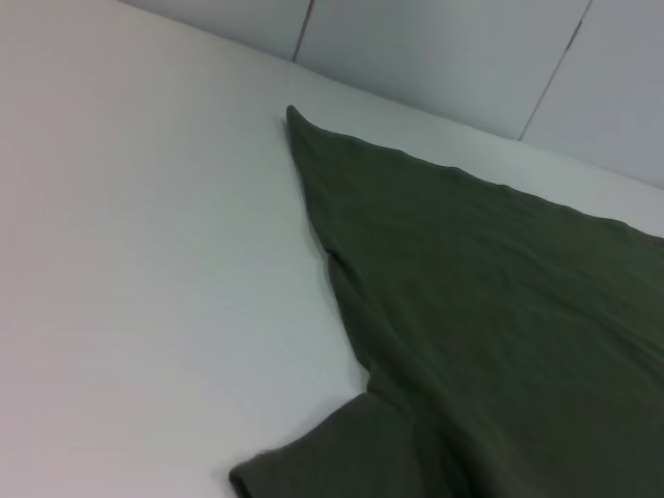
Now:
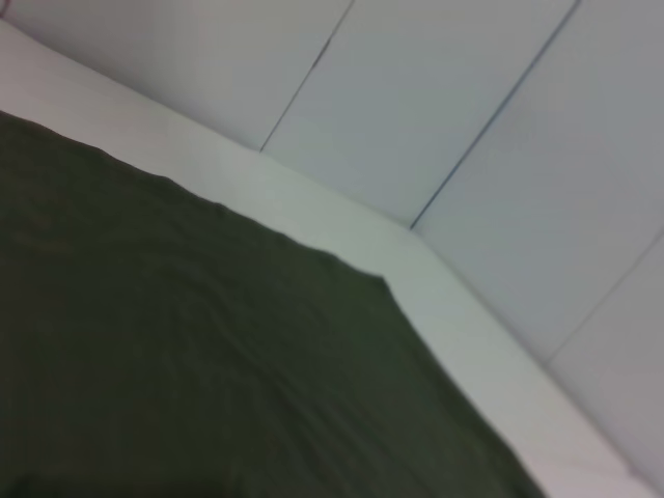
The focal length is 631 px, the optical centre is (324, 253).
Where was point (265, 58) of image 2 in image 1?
[519, 51]
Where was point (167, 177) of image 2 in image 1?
[455, 167]
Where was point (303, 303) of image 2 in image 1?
[607, 263]
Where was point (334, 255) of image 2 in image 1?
[622, 223]
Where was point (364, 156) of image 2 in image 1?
[630, 128]
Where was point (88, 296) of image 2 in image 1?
[437, 255]
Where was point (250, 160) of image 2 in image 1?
[515, 149]
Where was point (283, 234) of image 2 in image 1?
[567, 208]
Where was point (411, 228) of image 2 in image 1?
out of view
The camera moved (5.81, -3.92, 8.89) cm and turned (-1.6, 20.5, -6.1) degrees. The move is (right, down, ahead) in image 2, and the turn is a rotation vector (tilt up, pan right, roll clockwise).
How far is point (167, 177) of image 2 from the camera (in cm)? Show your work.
In image 1: (455, 167)
Lens distortion: small
With the camera's turn undone = (455, 167) rotated by (1.6, -20.5, 6.1) degrees = (236, 152)
Shift in x = 236 - 167 = 69 px
Pixels from centre = 236 - 324 = -88 px
Depth = (focal length × move right - pixels from centre × move ahead) / shift = (631 × 5.81 - (-88) × 8.89) / 69 = (3666.11 - (-782.32)) / 69 = 4448.43 / 69 = 64.5 cm
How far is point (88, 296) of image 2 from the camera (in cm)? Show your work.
In image 1: (437, 255)
Lens distortion: small
With the camera's turn undone = (437, 255) rotated by (1.6, -20.5, 6.1) degrees = (209, 237)
Shift in x = 209 - 88 = 121 px
Pixels from centre = 209 - 324 = -115 px
Depth = (focal length × move right - pixels from centre × move ahead) / shift = (631 × 5.81 - (-115) × 8.89) / 121 = (3666.11 - (-1022.35)) / 121 = 4688.46 / 121 = 38.7 cm
